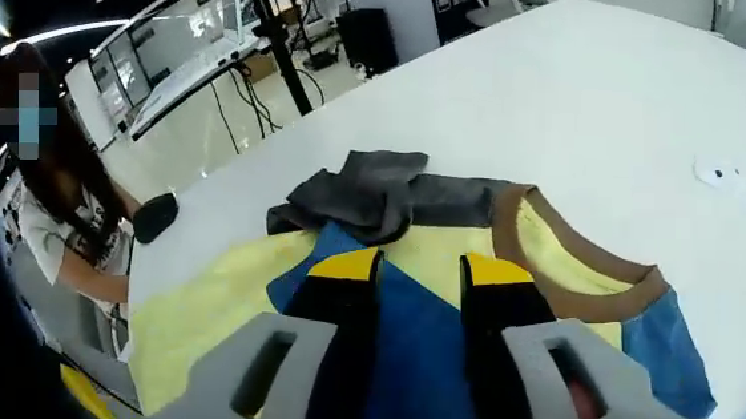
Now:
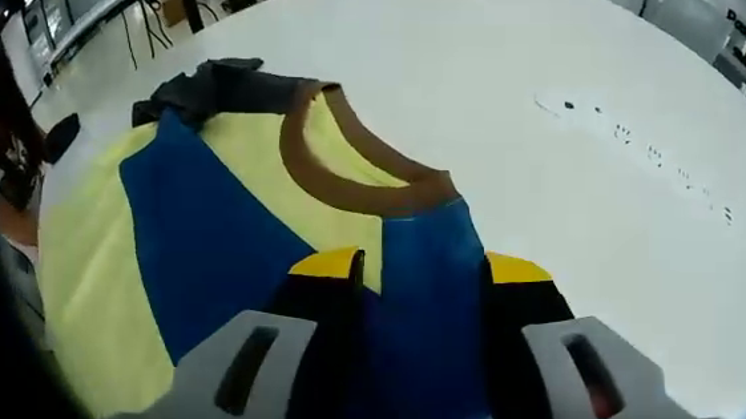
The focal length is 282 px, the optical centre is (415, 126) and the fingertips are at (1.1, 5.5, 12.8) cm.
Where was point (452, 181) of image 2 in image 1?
[660, 273]
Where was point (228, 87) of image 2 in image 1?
[404, 194]
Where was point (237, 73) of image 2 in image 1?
[413, 180]
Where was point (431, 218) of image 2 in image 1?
[652, 312]
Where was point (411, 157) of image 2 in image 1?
[626, 258]
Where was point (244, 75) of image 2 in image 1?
[420, 180]
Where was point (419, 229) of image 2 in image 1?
[645, 325]
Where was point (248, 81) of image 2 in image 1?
[426, 188]
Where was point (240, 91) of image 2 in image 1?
[421, 199]
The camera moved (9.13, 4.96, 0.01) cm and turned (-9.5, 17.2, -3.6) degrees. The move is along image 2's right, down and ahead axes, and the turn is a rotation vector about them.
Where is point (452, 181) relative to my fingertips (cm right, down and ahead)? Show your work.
In image 1: (660, 273)
Lens distortion: too large to triangulate
Depth by eye ≈ 16.8 cm
Right of the camera ≈ 2.3 cm
Down from the camera ≈ 3.4 cm
From the fingertips = (right, down, depth) - fingertips = (2.3, 3.4, 16.8) - (1.1, 5.5, 12.8) = (1.2, -2.1, 4.0) cm
Is that point where the fingertips would close? no
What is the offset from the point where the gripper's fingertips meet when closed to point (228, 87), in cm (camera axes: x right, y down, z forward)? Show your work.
In image 1: (404, 194)
Lens distortion: too large to triangulate
Depth by eye ≈ 20.8 cm
Right of the camera ≈ -16.7 cm
Down from the camera ≈ -3.5 cm
From the fingertips = (right, down, depth) - fingertips = (-16.7, -3.5, 20.8) - (1.1, 5.5, 12.8) = (-17.8, -9.0, 8.0) cm
Is that point where the fingertips would close? no
